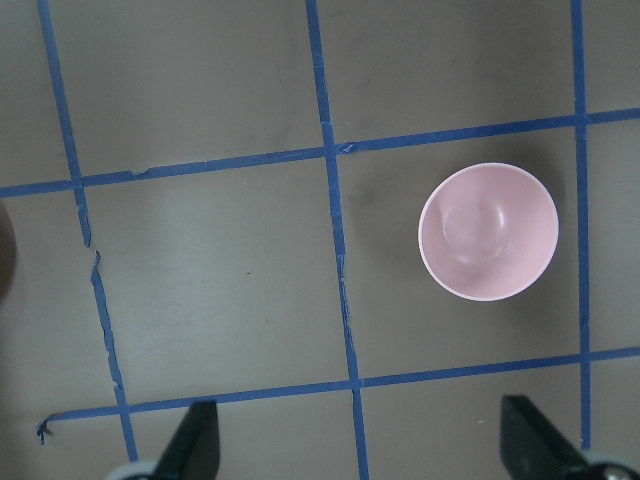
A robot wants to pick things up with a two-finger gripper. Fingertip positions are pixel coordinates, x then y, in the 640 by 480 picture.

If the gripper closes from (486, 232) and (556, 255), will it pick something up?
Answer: Yes

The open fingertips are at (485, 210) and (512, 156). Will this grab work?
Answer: Yes

